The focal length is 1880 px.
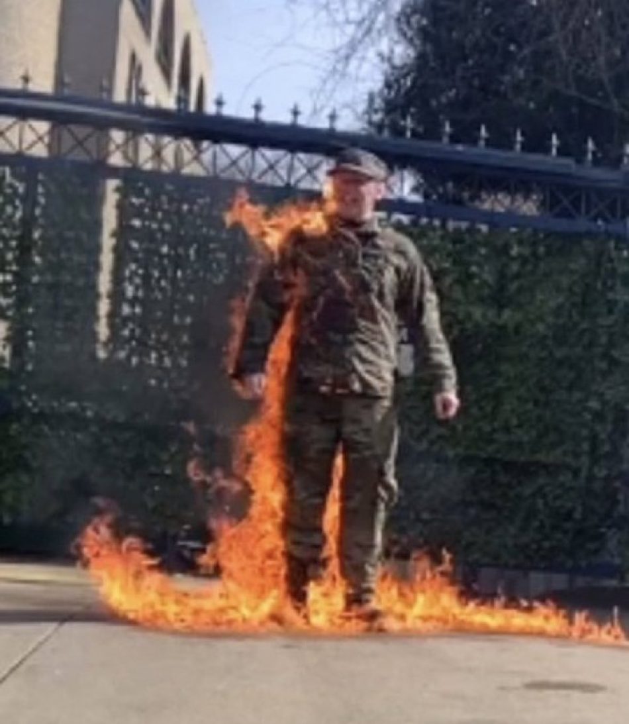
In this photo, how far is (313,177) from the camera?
34.6 ft

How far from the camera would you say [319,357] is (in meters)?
7.52

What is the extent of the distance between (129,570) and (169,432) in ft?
6.84

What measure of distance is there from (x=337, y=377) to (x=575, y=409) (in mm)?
3452

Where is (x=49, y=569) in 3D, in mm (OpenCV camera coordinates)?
(-1421, 1111, 10078)

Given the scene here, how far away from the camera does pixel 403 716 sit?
5.50 metres

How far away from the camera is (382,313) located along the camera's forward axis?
7.57 metres

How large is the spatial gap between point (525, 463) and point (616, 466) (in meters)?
0.51

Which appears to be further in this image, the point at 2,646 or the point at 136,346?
the point at 136,346

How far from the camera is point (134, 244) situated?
10.7 metres

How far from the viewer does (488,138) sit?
1444 centimetres

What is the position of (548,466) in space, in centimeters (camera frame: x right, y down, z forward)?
(133, 60, 1072)

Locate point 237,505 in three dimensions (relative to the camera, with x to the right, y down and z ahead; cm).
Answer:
(-43, 80, 1055)

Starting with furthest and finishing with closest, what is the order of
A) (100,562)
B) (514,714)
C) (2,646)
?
(100,562) → (2,646) → (514,714)

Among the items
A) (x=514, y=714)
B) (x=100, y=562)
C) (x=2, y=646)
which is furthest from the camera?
(x=100, y=562)

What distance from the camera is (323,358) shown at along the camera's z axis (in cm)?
751

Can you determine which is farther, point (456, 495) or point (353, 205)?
point (456, 495)

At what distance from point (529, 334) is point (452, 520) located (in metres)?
1.16

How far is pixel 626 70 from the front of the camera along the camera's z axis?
1349cm

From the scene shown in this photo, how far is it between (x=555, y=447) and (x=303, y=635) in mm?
3835

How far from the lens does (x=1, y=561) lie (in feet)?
34.4

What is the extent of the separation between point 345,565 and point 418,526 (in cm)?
327

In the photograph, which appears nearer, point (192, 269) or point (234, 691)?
point (234, 691)
